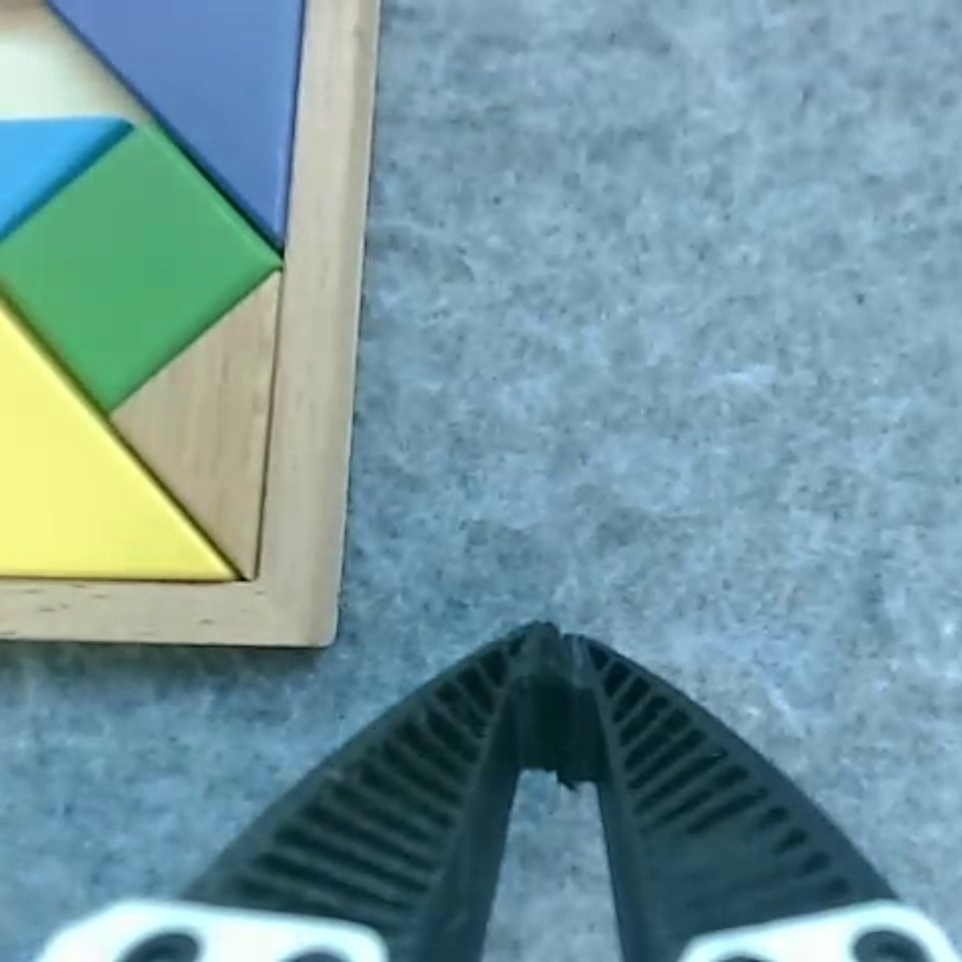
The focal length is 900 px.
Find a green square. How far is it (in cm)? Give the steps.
Pixel: (131, 261)
Edge pixels: (40, 336), (212, 189)
Size in the image = √((212 − 40)² + (336 − 189)²) = 226 px
Physical size ≈ 3.5 cm
Depth = focal length × physical size ÷ size in the image = 900 × 3.5 ÷ 226 = 13.9 cm
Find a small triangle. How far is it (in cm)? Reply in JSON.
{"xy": [201, 431], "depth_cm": 13.8}
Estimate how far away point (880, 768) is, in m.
0.133
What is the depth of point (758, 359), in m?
0.144
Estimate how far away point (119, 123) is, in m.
0.146
